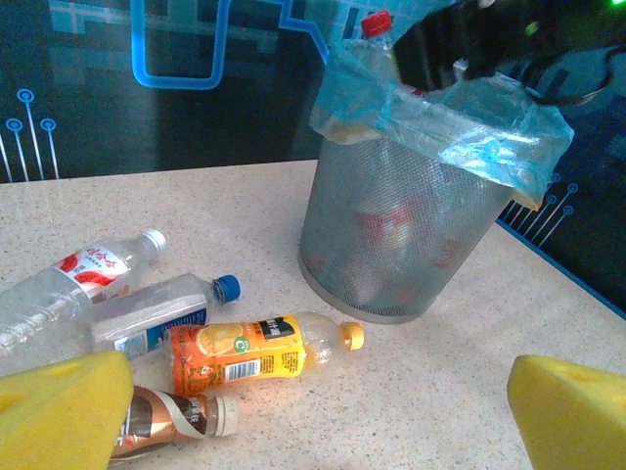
Measured only along the gripper's pointing direction, how far away from the fingertips is the orange juice bottle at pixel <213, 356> (inches)? Answer: 7.2
Tell me which way, left or right, the TCP should go for the orange juice bottle. Answer: left
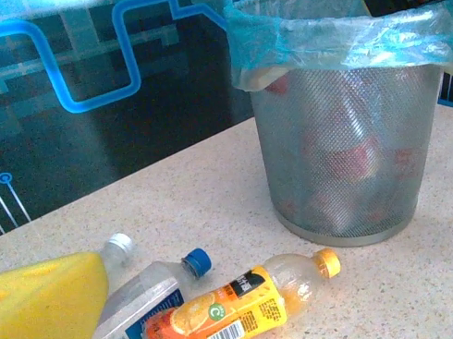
Measured only along the gripper's pointing direction, how far away from the fingertips is the orange juice bottle at pixel <196, 332> (inches)? Answer: 5.4
Tell me which way, left or right, the TCP should go for the orange juice bottle at pixel <196, 332>. Answer: left
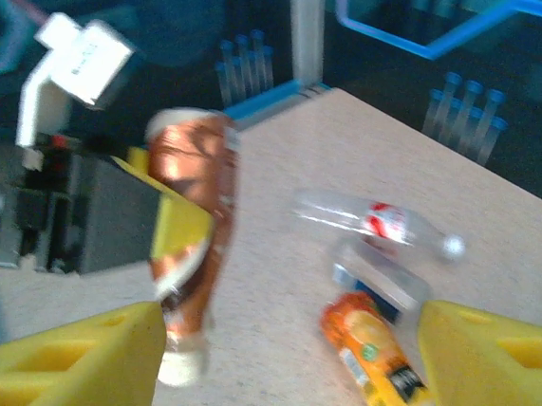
Measured only along the gripper's pointing direction, how far away from the fingertips is the red-and-white label (inches)? Answer: 13.1
Tell me which way, left or right, the TCP should go for the red-and-white label. Answer: right
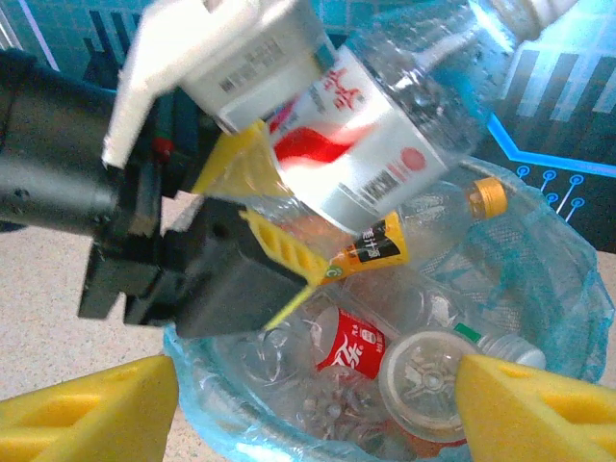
Measured only along the gripper's pointing direction, how far away from the fingertips is the red-and-white label at pixel <351, 156> (inches)? Answer: 2.9
Tell me which way, left or right, the TCP should go for the red-and-white label at pixel <351, 156>. Answer: right
